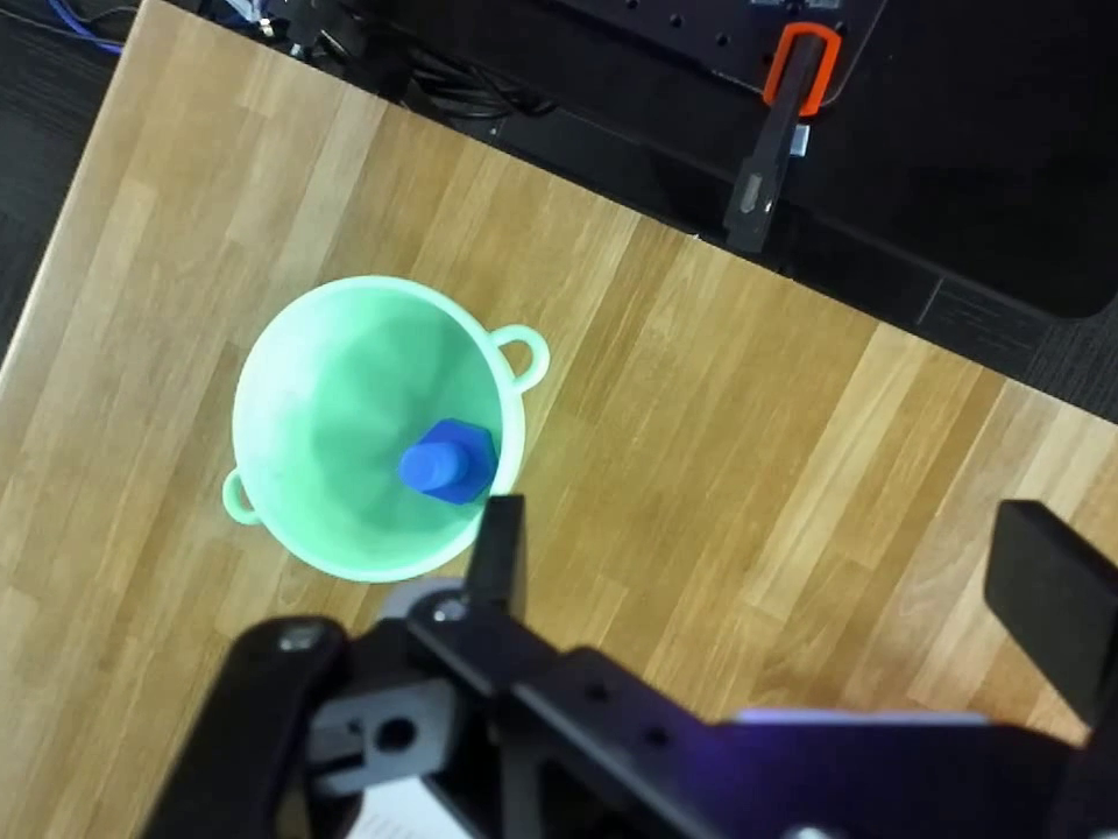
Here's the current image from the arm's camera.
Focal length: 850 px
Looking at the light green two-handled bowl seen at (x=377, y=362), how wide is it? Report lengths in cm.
15.9

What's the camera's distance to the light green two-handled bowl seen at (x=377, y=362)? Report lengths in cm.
48.9

